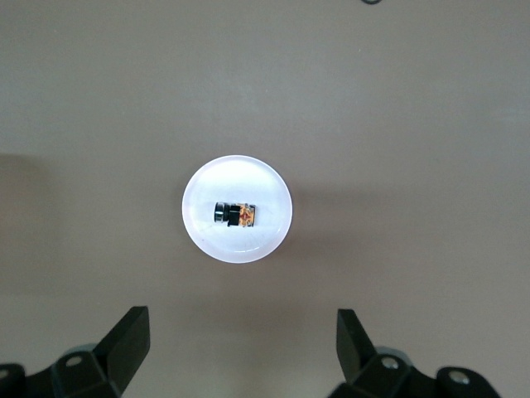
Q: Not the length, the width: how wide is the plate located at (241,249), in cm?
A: Approximately 18.6 centimeters.
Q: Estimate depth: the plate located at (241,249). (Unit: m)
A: The depth is 0.565 meters.
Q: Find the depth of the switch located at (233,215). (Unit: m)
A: Depth: 0.528 meters.
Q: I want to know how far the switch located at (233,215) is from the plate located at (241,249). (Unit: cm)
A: Best guess: 7.4 centimeters.
